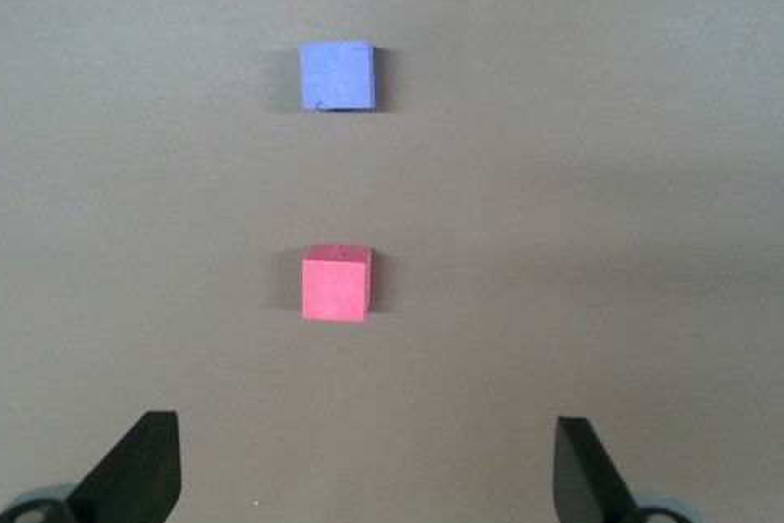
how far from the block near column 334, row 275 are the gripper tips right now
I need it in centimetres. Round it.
44 centimeters

